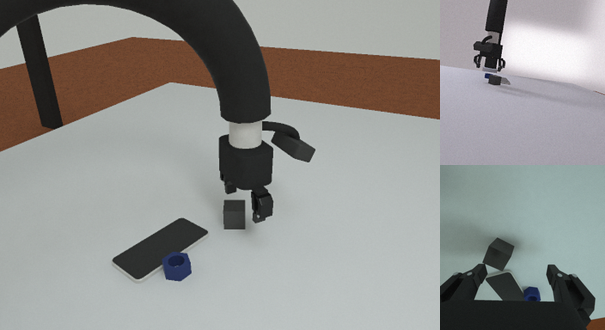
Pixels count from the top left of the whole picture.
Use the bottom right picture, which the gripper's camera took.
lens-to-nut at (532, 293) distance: 19 centimeters.
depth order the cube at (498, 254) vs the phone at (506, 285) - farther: The phone.
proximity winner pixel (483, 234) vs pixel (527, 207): Pixel (527, 207).
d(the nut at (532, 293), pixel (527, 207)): 19 centimeters.
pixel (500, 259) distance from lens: 12 centimeters.
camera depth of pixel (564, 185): 11 centimeters.
